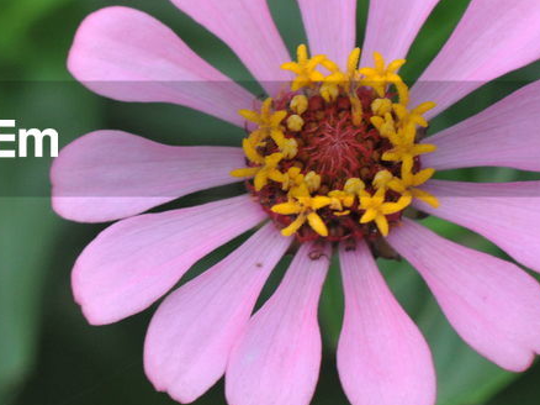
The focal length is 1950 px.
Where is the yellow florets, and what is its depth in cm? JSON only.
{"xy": [338, 147], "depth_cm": 19.1}
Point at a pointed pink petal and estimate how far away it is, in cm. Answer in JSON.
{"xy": [538, 224], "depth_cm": 18.9}
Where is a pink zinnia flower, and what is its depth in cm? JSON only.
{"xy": [337, 161], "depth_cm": 19.1}
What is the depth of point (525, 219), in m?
0.189
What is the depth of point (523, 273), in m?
0.189
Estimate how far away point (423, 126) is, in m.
0.187
